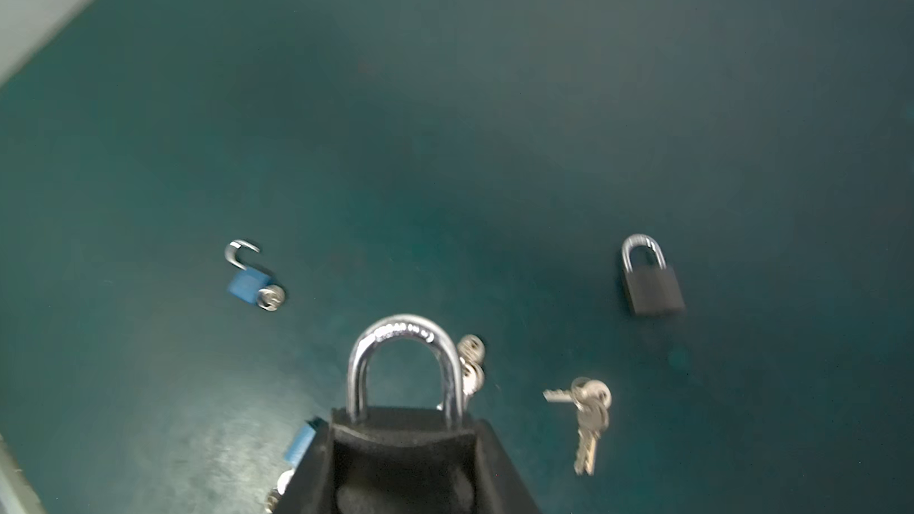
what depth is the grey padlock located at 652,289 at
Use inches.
Approx. 9.9 inches.
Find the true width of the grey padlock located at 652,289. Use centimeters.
Approx. 3.2 centimeters.
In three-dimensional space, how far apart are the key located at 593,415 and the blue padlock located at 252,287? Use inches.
Approx. 10.0 inches.
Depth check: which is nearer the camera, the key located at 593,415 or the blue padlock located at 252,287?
The key.
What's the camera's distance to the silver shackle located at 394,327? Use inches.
Approx. 3.4 inches.
